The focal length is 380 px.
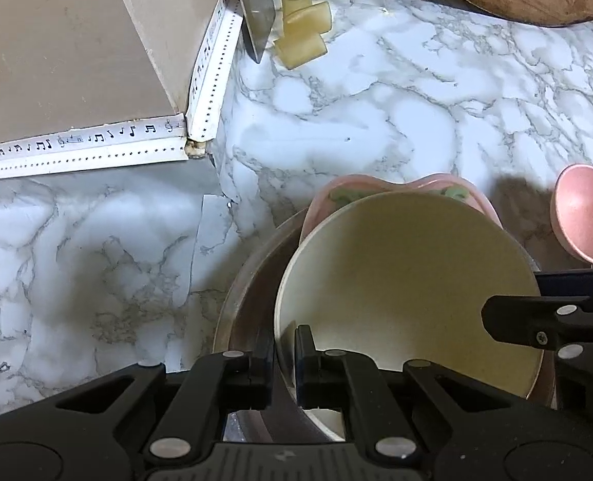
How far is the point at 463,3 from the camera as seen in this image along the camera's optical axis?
0.379 metres

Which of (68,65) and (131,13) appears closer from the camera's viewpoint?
(131,13)

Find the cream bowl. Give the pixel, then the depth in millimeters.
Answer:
(406, 281), 168 millimeters

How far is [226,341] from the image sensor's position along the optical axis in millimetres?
180

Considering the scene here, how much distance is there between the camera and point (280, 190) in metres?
0.282

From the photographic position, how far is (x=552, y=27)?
0.365 metres

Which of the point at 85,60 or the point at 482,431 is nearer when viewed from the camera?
the point at 482,431

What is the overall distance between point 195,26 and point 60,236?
7.88 inches

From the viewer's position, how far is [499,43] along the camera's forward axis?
1.140 ft

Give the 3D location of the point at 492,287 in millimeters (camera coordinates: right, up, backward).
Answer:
(86, -20, -152)

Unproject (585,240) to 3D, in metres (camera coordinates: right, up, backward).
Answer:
(0.202, 0.000, -0.213)

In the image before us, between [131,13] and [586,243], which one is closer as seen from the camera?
[131,13]

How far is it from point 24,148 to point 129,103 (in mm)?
118

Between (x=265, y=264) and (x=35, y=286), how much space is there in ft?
0.696

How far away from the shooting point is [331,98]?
1.040 ft

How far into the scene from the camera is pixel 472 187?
191mm

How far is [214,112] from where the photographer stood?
24.6 centimetres

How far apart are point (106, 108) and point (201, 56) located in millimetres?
82
